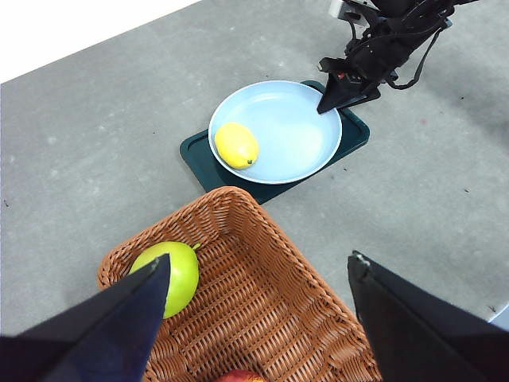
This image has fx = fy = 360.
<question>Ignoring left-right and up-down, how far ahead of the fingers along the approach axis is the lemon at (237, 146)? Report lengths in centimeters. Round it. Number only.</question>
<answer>38</answer>
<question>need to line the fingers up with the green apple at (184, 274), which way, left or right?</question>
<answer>left</answer>
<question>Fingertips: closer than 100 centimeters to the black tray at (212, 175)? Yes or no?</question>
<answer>yes</answer>
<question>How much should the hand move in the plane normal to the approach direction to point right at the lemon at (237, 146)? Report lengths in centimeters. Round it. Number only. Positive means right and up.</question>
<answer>(-3, -5)</answer>
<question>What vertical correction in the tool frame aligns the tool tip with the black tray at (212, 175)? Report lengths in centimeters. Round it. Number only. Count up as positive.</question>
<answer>-10</answer>
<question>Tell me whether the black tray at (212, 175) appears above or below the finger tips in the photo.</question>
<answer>above</answer>
